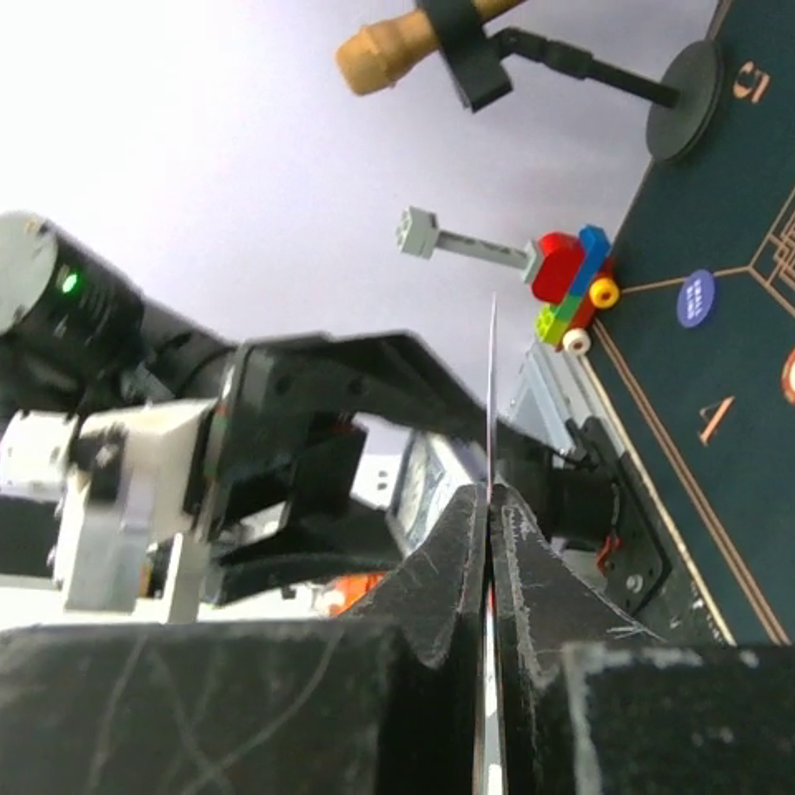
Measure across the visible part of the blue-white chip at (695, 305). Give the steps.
Real span ≈ 4.6 cm
Edges: (691, 326), (702, 271)
Apparent span = √((702 - 691)² + (326 - 271)²) = 56 px
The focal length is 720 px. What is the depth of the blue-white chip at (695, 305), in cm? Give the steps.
Distance from the camera = focal length × real span / apparent span = 720 × 4.6 / 56 = 59.1 cm
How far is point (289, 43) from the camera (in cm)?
64.0
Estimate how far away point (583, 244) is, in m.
0.70
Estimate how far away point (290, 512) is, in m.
0.33
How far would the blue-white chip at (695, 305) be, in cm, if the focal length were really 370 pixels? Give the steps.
Distance from the camera = focal length × real span / apparent span = 370 × 4.6 / 56 = 30.4 cm
